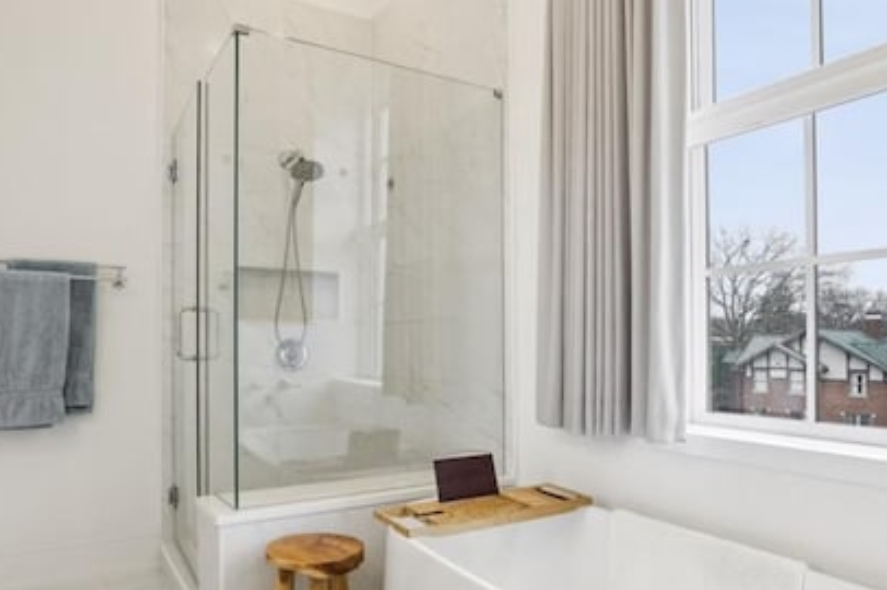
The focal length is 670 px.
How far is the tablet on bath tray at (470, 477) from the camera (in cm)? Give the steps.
Endpoints: (434, 481), (496, 472)
Physical size ≈ 20.1 cm
Size in the image = sqrt((496 - 434)^2 + (481 - 472)^2) = 63 px
Depth = focal length * physical size / size in the image = 670 * 20.1 / 63 = 213.8 cm
